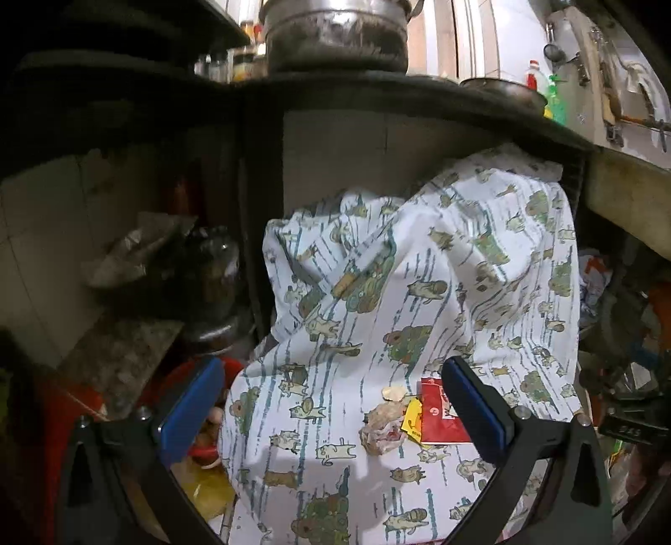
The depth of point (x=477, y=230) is 14.7 inches.
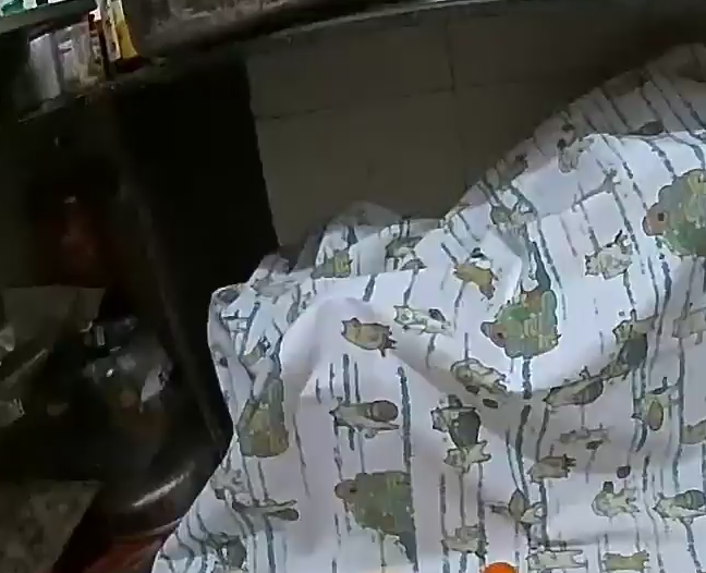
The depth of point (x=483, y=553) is 22.4 inches.
